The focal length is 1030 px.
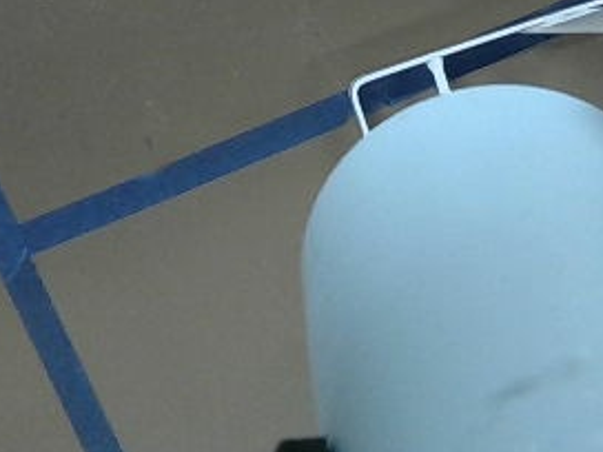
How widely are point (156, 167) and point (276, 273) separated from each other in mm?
48

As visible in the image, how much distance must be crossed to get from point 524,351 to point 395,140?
0.05 m

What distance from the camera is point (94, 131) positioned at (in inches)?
12.29

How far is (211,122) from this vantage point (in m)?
0.31

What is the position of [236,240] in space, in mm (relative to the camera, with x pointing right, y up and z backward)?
(-19, -4, -318)

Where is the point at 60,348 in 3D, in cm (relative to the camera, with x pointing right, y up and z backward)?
(-6.9, -3.5, -32.3)

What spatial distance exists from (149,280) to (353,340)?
0.564 ft

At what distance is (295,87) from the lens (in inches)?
12.24

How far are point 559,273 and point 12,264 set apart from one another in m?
0.21

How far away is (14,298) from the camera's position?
1.050ft

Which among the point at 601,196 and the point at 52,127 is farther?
the point at 52,127

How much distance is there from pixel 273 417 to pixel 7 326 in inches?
3.23

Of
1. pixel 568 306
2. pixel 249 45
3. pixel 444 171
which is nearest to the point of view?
pixel 568 306

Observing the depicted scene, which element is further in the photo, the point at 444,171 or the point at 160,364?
the point at 160,364

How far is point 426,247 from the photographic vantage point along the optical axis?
15.5 centimetres

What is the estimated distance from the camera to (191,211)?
0.32m

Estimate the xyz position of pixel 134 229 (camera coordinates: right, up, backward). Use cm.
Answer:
(-4.9, 0.0, -31.7)

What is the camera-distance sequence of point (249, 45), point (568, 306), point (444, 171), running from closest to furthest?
1. point (568, 306)
2. point (444, 171)
3. point (249, 45)

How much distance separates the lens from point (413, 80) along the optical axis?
1.014 feet

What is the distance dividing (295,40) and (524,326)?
0.609 ft

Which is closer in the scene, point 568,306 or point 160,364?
point 568,306

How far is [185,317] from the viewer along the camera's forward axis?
1.056 ft

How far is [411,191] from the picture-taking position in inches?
6.47
